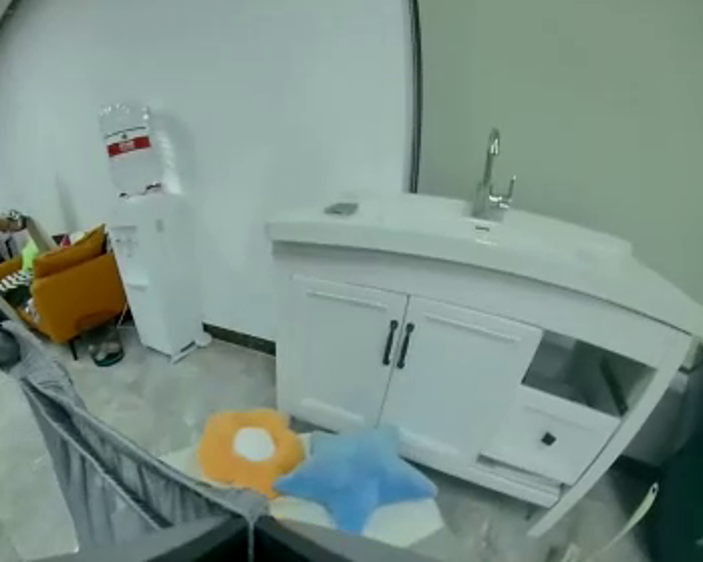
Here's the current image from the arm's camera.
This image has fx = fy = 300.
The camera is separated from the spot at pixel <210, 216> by 1.39 m.
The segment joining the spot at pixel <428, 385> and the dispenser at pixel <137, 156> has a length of 1.49 m.
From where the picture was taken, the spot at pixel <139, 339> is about 1.58 m away.
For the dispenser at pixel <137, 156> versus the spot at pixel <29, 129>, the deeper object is the spot at pixel <29, 129>.
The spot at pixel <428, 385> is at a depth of 0.75 m.
